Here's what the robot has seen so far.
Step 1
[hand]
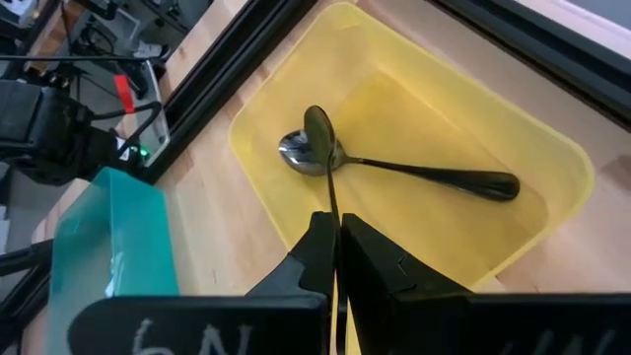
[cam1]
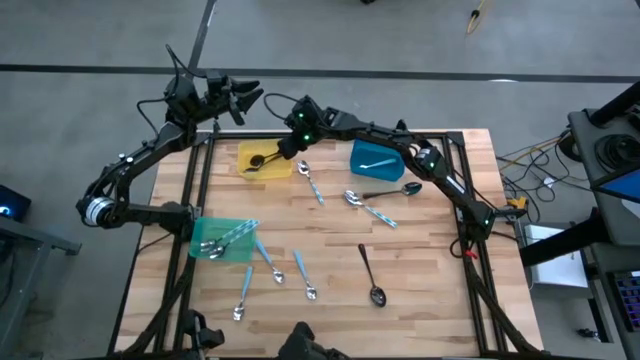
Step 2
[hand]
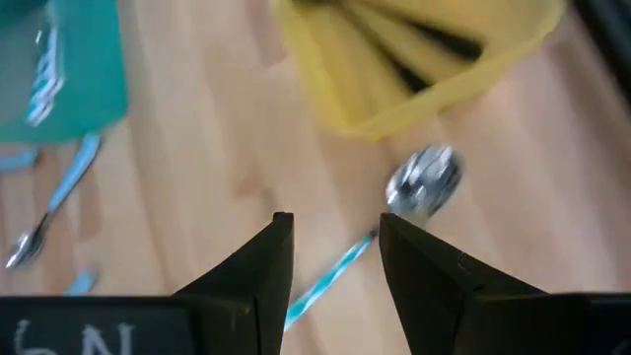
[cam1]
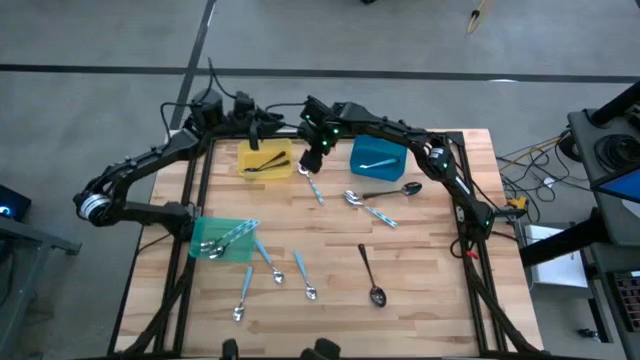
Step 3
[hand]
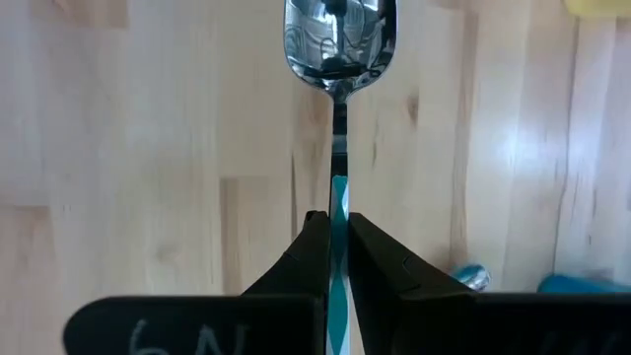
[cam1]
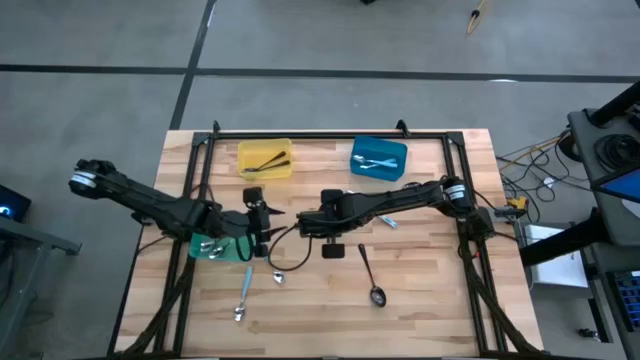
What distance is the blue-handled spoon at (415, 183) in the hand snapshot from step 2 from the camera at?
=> Roughly 0.201 meters.
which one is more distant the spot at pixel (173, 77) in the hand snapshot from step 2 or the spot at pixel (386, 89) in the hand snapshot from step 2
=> The spot at pixel (173, 77) in the hand snapshot from step 2.
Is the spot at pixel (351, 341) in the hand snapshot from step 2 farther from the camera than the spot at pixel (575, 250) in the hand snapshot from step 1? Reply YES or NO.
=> YES.
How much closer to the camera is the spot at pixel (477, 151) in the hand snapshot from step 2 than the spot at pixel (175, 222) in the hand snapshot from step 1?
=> 0.152 meters.
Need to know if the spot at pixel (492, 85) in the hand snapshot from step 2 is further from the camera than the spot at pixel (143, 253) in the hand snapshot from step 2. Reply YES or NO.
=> NO.
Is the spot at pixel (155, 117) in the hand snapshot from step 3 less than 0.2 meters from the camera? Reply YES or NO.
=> YES.
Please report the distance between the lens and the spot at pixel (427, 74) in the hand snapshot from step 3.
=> Roughly 0.214 meters.
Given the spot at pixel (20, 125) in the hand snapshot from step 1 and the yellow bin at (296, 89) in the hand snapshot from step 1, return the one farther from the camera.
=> The spot at pixel (20, 125) in the hand snapshot from step 1.
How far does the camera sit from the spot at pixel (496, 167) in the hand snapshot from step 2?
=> Roughly 0.204 meters.
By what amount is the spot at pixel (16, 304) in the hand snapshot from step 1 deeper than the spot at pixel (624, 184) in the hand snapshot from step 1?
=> Roughly 0.359 meters.
